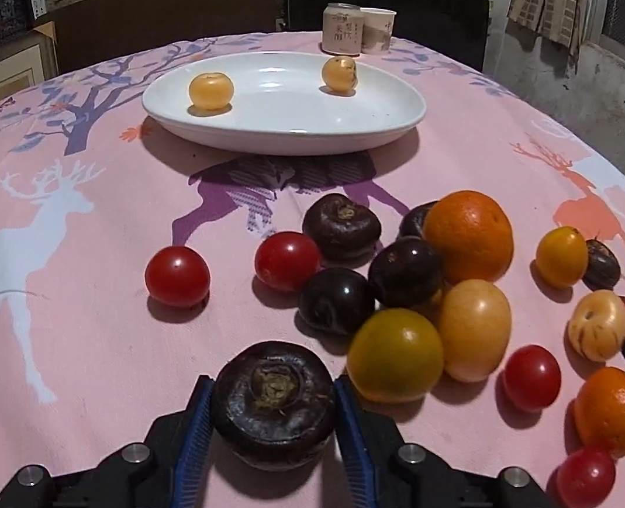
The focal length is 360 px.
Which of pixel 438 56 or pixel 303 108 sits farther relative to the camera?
pixel 438 56

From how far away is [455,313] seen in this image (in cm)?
13.0

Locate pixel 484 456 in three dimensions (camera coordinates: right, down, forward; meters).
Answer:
(0.076, 0.081, 0.122)

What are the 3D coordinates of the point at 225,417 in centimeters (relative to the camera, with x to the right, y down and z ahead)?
(-2.5, 4.8, 9.7)

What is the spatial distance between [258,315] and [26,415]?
120 mm

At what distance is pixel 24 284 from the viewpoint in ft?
0.518

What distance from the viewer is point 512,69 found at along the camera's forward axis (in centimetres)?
141.3

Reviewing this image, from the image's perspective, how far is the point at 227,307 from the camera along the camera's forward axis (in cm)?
16.6

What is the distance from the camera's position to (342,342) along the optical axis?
158 millimetres

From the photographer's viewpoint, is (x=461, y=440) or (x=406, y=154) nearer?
(x=461, y=440)

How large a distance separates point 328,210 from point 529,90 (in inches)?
69.12

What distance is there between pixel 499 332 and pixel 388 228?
0.106 m

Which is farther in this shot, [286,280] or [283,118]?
[283,118]

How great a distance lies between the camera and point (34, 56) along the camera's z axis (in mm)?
846

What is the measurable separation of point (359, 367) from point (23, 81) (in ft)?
4.728

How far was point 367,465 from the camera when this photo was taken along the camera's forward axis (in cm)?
7.0

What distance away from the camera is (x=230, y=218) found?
21.4 centimetres

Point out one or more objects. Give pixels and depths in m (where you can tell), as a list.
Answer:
- dark brown water chestnut (275, 401)
- white oval plate (337, 138): 0.227 m
